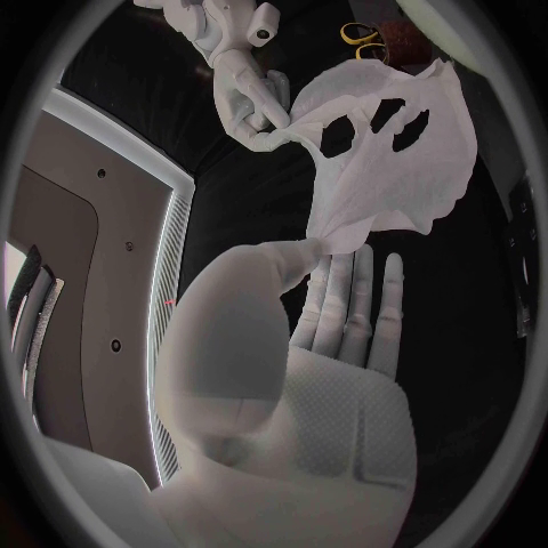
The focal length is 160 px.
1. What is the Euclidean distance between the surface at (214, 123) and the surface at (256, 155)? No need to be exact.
Somewhere around 469 mm.
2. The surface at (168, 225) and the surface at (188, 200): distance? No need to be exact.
Around 300 mm.
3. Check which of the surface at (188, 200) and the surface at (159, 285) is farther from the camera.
The more distant is the surface at (188, 200).
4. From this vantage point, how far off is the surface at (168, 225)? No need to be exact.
Depth: 1097 mm.
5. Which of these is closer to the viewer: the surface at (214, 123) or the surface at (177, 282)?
The closer one is the surface at (214, 123).
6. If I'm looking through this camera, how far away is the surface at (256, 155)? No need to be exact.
The depth is 852 mm.
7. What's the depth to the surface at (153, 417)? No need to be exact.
742 mm from the camera.
